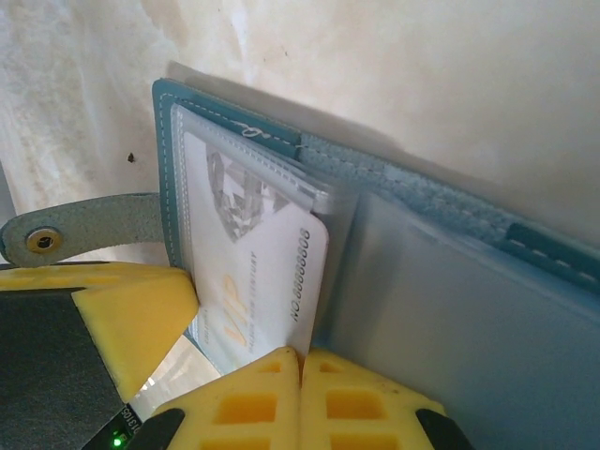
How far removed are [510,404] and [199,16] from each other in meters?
0.109

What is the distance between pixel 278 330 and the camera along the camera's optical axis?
0.092 m

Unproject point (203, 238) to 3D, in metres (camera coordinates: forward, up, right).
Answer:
(0.108, -0.003, -0.028)

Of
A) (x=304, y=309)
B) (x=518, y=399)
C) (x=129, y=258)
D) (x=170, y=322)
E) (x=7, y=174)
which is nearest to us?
(x=518, y=399)

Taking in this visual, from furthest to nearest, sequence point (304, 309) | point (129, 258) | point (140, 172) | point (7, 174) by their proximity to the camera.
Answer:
1. point (7, 174)
2. point (129, 258)
3. point (140, 172)
4. point (304, 309)

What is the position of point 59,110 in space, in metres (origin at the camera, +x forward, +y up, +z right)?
(0.190, 0.062, -0.125)

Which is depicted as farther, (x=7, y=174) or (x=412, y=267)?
(x=7, y=174)

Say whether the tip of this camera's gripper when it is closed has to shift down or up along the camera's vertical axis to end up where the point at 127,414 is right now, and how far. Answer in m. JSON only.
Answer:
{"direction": "down", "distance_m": 0.114}

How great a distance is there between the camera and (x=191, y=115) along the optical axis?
0.300 ft

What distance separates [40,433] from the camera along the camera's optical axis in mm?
97

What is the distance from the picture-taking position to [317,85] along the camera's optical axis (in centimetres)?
7.6

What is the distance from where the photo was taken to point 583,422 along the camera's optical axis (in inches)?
2.13

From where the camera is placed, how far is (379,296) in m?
0.073

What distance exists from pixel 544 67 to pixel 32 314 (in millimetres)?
120

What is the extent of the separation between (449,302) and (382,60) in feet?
0.143

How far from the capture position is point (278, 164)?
0.238 ft

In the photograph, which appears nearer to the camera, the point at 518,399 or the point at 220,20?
the point at 518,399

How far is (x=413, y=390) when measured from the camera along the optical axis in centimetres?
7.3

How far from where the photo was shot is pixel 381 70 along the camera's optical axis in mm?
65

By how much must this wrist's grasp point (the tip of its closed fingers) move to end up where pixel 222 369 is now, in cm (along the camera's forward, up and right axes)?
(4.1, -1.6, -2.9)

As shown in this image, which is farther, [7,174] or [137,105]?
[7,174]

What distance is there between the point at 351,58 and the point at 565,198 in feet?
0.141

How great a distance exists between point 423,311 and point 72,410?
0.097 metres

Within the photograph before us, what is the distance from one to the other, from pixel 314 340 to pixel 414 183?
1.88 inches

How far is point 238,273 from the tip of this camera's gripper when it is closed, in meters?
0.030

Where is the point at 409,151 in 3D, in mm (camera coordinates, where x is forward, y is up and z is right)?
(67, 14, 20)

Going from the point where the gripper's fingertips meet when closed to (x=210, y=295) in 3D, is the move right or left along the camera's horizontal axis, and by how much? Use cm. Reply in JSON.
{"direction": "left", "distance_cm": 3.0}
